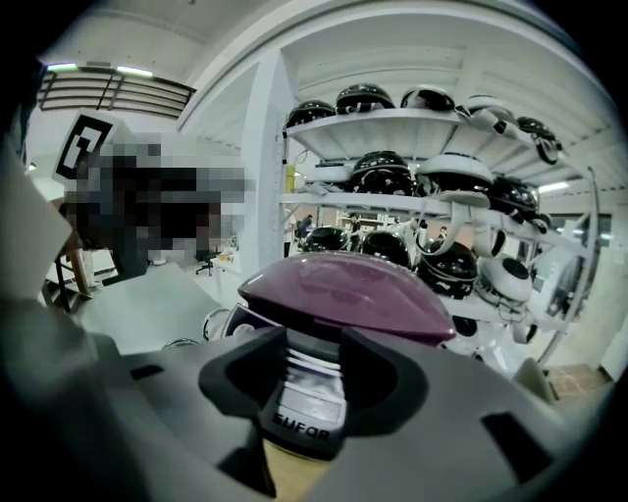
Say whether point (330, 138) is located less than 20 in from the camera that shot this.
No
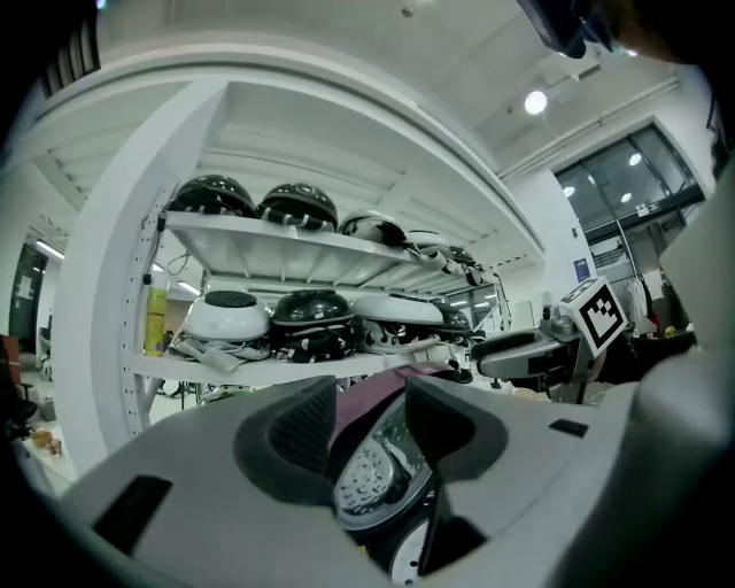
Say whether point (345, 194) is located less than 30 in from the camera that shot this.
No
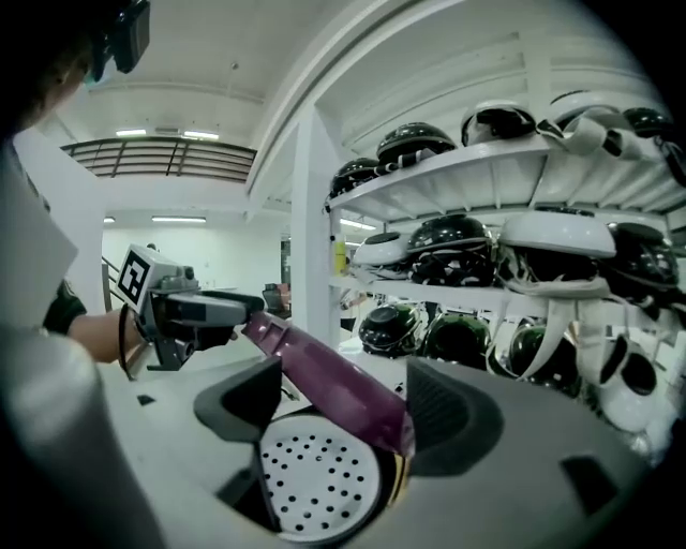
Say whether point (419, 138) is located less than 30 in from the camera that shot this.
Yes
